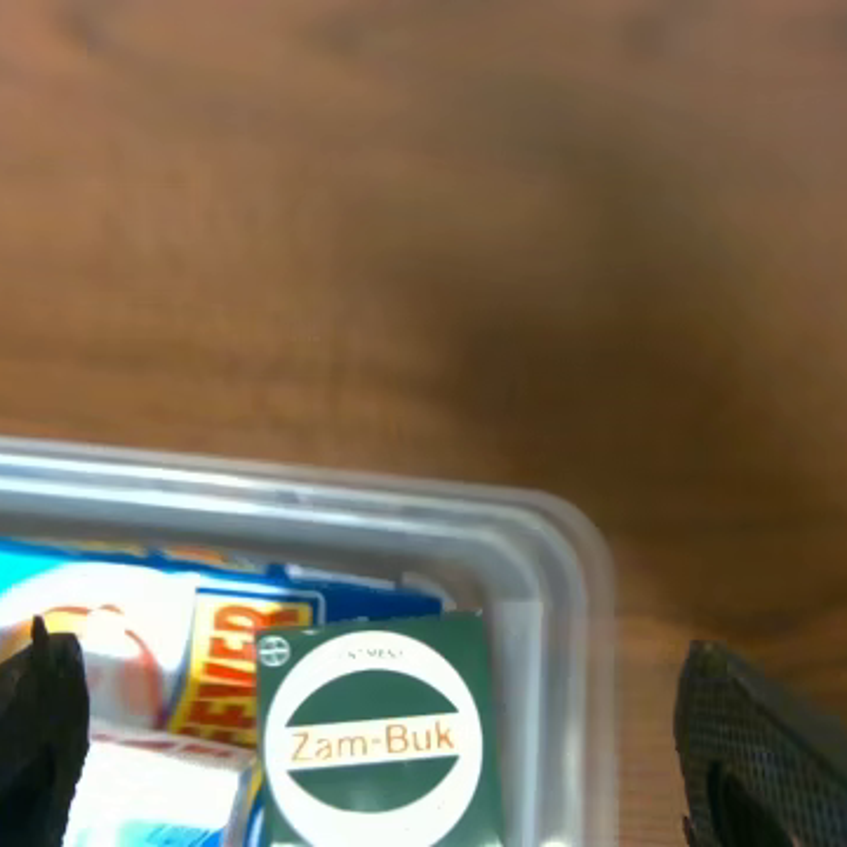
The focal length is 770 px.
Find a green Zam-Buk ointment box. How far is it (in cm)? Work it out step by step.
Pixel: (375, 685)
Edge pixels: (259, 744), (494, 728)
Size in the image = sqrt((494 - 259)^2 + (744 - 728)^2) = 236 px
Actual size ≈ 6.3 cm
Distance from the camera = focal length * actual size / size in the image = 770 * 6.3 / 236 = 20.6 cm
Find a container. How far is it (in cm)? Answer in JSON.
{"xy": [495, 544], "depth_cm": 20.2}
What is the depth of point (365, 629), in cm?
21.3
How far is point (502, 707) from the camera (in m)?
0.207
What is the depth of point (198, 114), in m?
0.321
